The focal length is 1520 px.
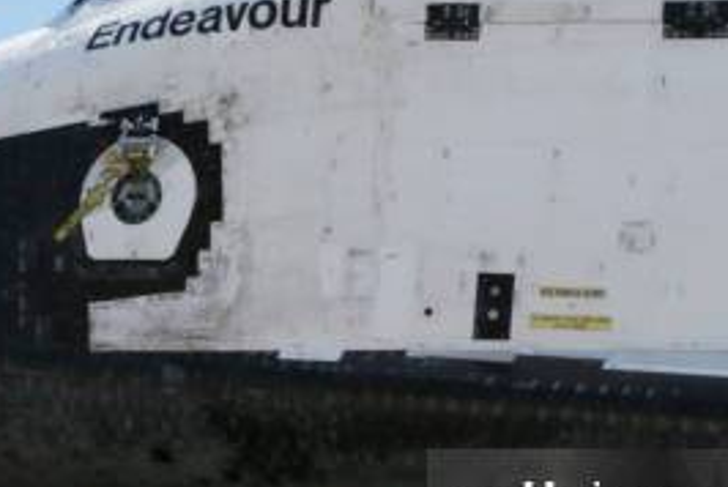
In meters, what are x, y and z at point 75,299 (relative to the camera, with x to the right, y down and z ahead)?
(-1.09, 0.21, 5.66)

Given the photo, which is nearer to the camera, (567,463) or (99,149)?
(567,463)

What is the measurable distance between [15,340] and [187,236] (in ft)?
2.57

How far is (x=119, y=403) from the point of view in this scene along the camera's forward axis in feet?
18.2

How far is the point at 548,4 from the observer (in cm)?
548

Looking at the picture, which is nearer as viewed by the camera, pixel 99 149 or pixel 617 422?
pixel 617 422

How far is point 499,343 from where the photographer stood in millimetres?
5157

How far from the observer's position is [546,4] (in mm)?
5482

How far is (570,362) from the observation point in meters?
5.05

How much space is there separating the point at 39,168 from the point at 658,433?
260 cm

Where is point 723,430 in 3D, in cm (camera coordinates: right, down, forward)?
(114, 60, 487)

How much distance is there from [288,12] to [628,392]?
6.50 feet

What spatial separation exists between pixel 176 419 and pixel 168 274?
54 centimetres

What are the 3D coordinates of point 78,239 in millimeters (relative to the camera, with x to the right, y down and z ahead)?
(-1086, -17, 5719)

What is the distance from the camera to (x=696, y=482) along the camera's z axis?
4.95 m

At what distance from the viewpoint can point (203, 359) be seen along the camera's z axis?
17.9 feet

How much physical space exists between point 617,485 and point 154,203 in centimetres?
199

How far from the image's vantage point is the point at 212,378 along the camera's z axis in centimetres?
541

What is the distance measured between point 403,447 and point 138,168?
150cm

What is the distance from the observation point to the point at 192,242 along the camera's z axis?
560cm
